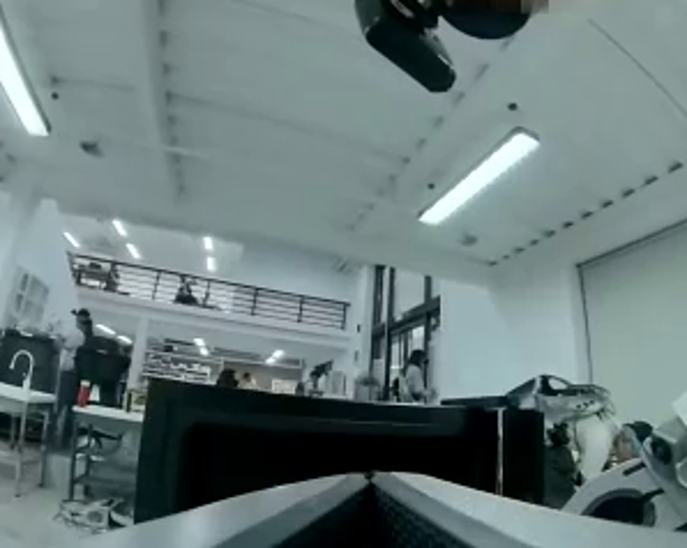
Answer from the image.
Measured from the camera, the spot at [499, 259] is 4.1 meters away.
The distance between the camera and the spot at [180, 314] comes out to 4.5 meters.
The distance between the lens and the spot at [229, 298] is 4.5 meters.
